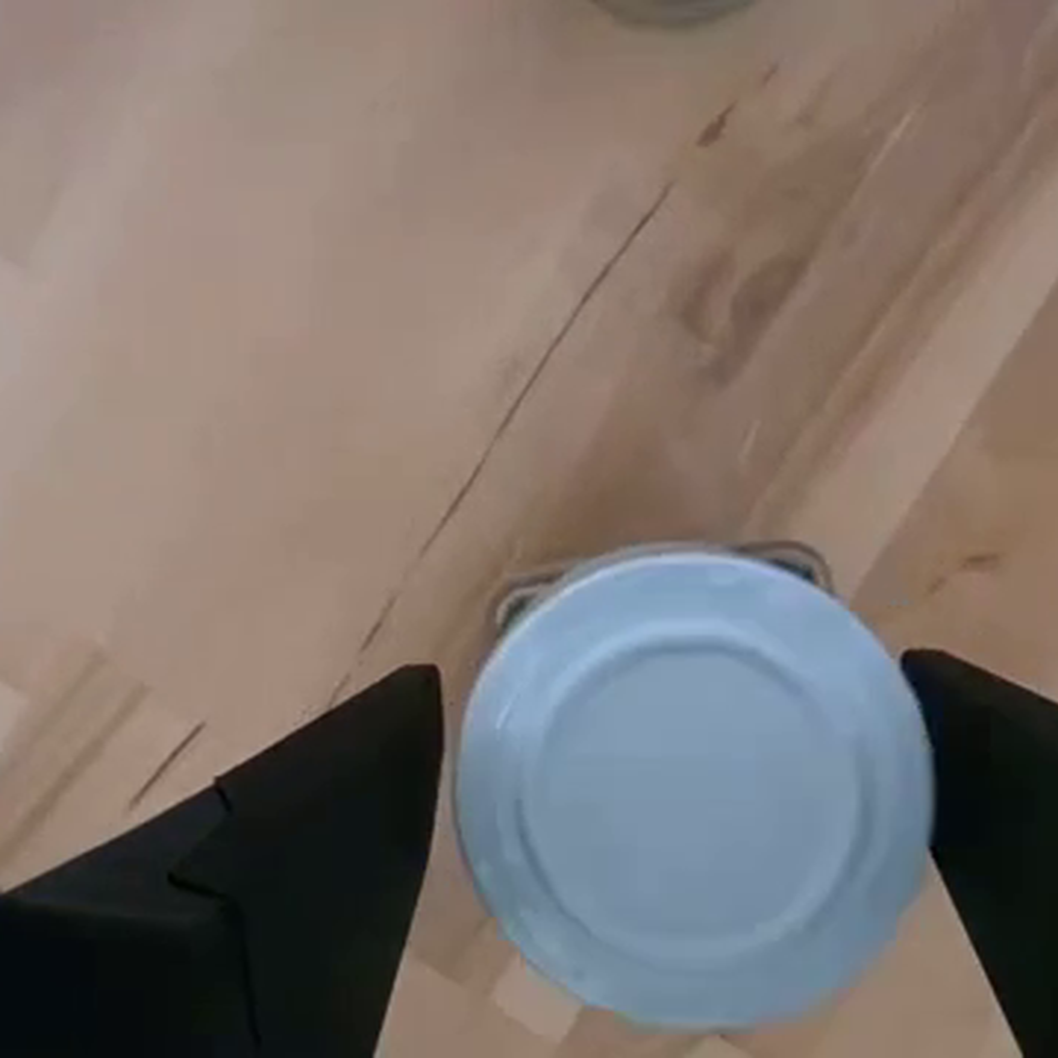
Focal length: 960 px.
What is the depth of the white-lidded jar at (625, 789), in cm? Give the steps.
Physical size ≈ 4.6 cm
Edges: (456, 789), (933, 789)
Apparent size = 933 − 456 = 477 px
Distance from the camera = focal length × physical size ÷ apparent size = 960 × 4.6 ÷ 477 = 9.3 cm
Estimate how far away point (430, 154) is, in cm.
19.7
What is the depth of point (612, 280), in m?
0.196
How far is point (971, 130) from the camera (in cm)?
19.2
